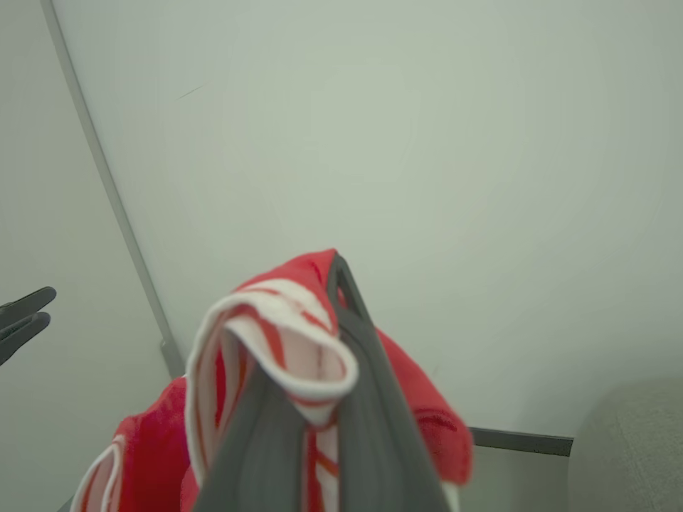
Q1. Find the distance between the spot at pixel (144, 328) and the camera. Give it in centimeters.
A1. 94.0 cm

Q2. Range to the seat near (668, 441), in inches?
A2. 15.5 in

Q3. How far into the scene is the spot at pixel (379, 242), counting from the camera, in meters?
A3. 0.697 m

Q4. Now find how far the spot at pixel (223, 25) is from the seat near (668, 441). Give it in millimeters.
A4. 923 mm

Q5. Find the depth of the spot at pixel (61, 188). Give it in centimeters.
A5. 78.6 cm

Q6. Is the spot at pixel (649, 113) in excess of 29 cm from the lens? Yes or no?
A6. Yes

